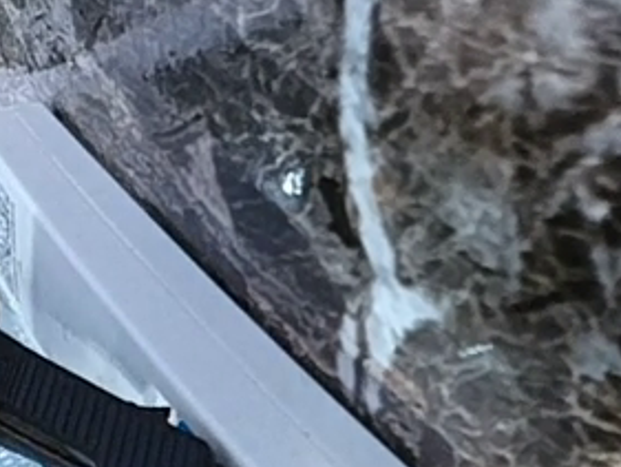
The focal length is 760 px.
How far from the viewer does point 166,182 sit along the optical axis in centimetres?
12.6

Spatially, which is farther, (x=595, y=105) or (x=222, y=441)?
(x=222, y=441)

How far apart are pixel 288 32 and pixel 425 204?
0.077 ft

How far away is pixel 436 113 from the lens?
6.5 centimetres

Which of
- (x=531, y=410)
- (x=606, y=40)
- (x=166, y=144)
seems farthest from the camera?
(x=166, y=144)

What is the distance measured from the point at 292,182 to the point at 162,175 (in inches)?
1.70

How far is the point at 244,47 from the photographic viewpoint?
0.09 metres

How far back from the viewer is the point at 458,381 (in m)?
0.08

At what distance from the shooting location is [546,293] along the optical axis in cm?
6.3

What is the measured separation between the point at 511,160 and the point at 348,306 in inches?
1.51

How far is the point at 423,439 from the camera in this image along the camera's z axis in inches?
3.67

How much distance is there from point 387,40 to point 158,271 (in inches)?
2.75

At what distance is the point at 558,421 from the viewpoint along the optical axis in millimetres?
69

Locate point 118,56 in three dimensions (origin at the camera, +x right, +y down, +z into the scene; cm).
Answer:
(-3.2, -2.9, 12.1)

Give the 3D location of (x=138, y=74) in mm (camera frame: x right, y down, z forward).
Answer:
(-28, -25, 117)

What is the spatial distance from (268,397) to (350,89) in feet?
0.16

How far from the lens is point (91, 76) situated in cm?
13.6

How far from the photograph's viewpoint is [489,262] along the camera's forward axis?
0.221 feet

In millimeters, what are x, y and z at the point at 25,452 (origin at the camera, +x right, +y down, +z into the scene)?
(-47, 34, 114)

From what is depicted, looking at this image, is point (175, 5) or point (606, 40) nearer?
point (606, 40)

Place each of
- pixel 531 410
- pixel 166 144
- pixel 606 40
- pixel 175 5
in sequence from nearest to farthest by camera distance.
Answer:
pixel 606 40 < pixel 531 410 < pixel 175 5 < pixel 166 144

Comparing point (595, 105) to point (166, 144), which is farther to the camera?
point (166, 144)

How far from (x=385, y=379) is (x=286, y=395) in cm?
1.8
